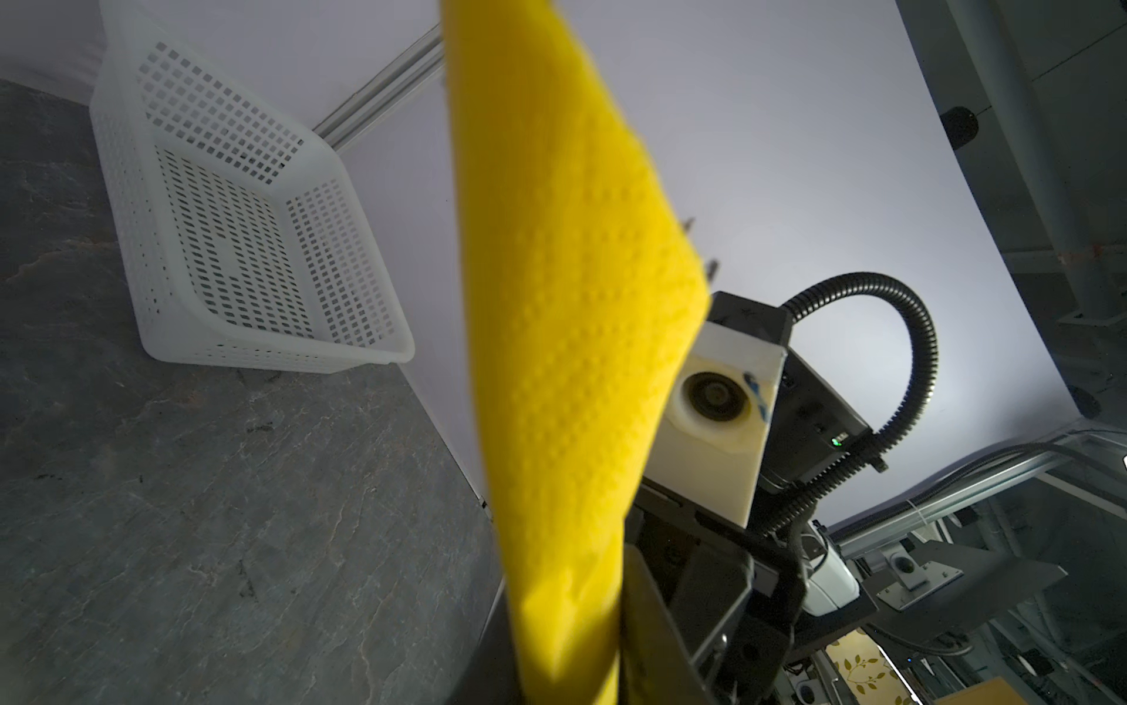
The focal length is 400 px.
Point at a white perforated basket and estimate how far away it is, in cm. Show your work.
Position in the image: (260, 282)
Opposite edges: (113, 212), (340, 161)
Size in the image = √((340 − 113)² + (212 − 161)²) = 233 px
Real size ≈ 27.8 cm
Depth = focal length × real size / size in the image = 400 × 27.8 / 233 = 47.7 cm
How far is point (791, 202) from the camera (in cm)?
63.7
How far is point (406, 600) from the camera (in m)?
0.45
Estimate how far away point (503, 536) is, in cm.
5.8
